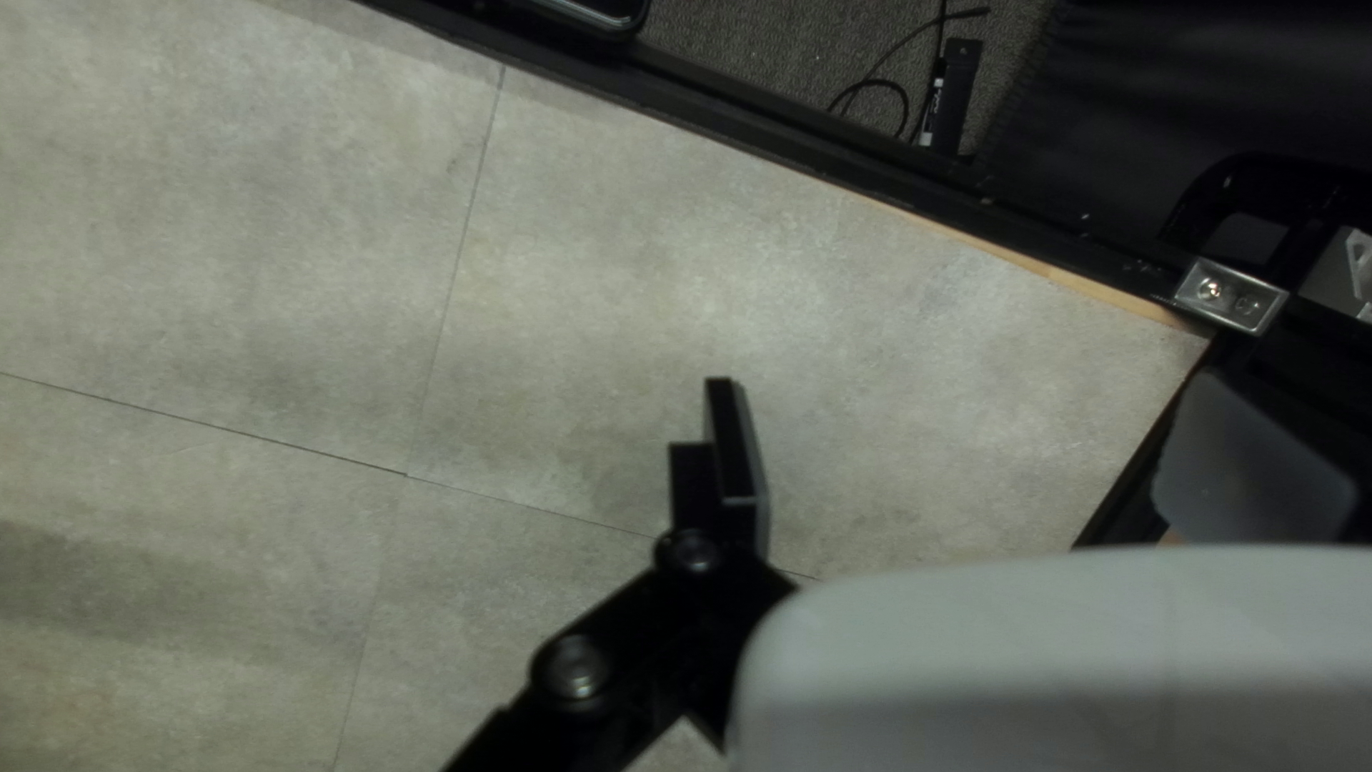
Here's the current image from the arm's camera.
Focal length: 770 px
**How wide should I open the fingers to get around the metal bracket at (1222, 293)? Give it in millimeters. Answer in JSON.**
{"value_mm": 20}

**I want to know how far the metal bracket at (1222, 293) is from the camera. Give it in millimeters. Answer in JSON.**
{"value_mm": 304}

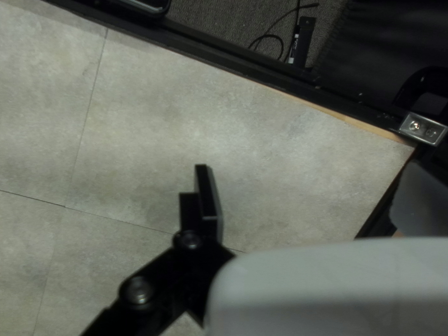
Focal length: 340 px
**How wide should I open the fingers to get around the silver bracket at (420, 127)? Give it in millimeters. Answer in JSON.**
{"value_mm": 21}

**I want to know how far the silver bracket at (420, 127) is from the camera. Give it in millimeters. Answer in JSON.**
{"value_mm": 304}

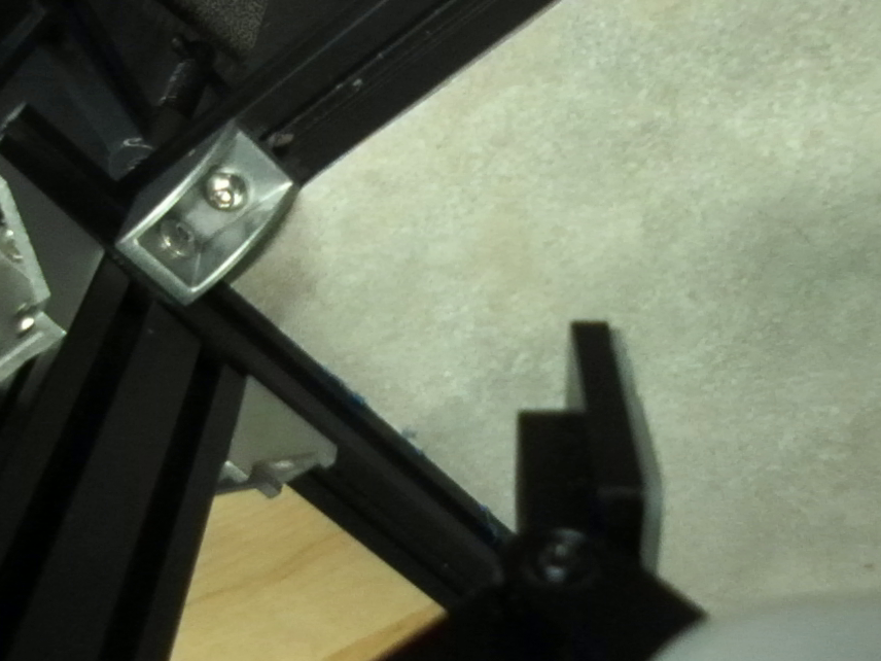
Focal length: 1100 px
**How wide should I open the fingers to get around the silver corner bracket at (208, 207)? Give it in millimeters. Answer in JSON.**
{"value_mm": 23}

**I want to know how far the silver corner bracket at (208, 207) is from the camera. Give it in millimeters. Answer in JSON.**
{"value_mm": 226}

